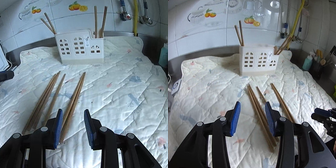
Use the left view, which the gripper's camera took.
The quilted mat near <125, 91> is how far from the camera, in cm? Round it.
24 cm
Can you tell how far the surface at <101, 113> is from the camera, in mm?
197 mm
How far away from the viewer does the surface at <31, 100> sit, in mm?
248 mm
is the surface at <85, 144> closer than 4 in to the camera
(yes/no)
no
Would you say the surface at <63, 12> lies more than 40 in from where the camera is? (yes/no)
no
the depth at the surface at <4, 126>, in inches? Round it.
7 in
